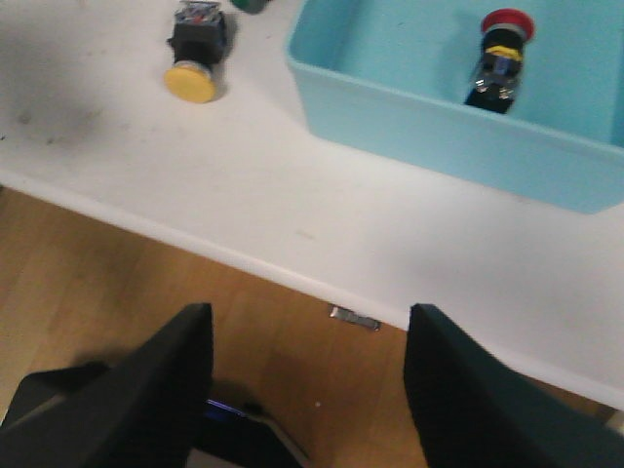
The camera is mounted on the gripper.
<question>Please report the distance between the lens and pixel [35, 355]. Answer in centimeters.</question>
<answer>Roughly 105.9 cm</answer>
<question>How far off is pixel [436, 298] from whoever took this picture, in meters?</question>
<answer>Roughly 0.337 m</answer>
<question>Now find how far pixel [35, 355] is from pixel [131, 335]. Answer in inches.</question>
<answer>Roughly 8.1 in</answer>
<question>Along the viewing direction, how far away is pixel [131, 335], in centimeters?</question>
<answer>Roughly 107.1 cm</answer>
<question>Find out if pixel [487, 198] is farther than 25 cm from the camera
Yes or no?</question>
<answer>Yes</answer>
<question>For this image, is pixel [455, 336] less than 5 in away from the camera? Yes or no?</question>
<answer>Yes</answer>
